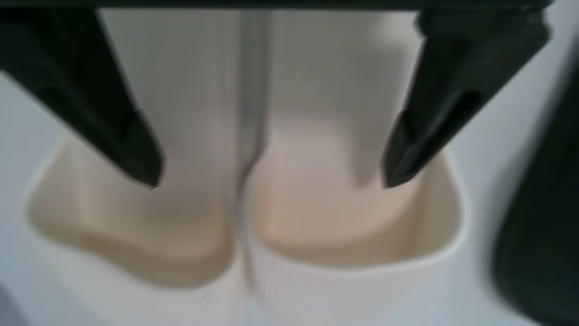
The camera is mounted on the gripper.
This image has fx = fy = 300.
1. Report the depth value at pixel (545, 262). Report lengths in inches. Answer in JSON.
{"estimate_in": 6.8}
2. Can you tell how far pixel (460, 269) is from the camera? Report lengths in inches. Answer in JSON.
{"estimate_in": 8.1}
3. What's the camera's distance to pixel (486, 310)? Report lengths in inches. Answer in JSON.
{"estimate_in": 8.7}
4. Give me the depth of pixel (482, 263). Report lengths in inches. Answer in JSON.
{"estimate_in": 8.0}
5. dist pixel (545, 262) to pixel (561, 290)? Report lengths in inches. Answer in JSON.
{"estimate_in": 1.0}
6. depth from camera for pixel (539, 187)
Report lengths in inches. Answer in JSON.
{"estimate_in": 6.3}
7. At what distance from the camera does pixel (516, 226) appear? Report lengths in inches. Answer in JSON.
{"estimate_in": 6.9}
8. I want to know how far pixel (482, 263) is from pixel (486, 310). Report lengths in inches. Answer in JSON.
{"estimate_in": 1.9}
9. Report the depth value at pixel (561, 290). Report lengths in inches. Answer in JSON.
{"estimate_in": 7.1}
